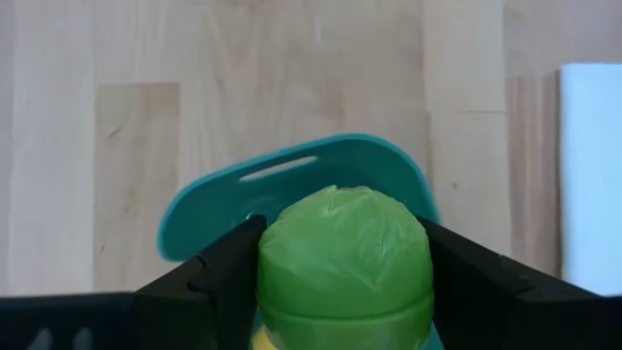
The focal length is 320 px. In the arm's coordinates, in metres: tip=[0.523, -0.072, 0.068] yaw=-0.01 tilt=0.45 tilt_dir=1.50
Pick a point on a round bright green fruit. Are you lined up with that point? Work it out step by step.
Round bright green fruit: pixel (342, 254)
Where the gripper would land: (342, 233)
Offset right in the image ≈ -0.004 m
Offset up in the image ≈ -0.002 m
Image right, in the arm's axes = (cos(yaw), sin(yaw)) = (cos(-0.01), sin(-0.01)) = (1.000, -0.010)
Image up, in the arm's axes = (-sin(yaw), cos(yaw)) = (0.010, 1.000)
Move = offset right × image right + offset up × image up = -0.004 × (1.000, -0.010) + (-0.002) × (0.010, 1.000) = (-0.004, -0.002) m
Goal = tip + move = (0.523, -0.072) + (-0.004, -0.002) = (0.519, -0.074) m
Distance to move = √((-0.004)² + (-0.002)²) = 0.004 m
Lined up (within 0.02 m)? 0.004 < 0.02, so yes
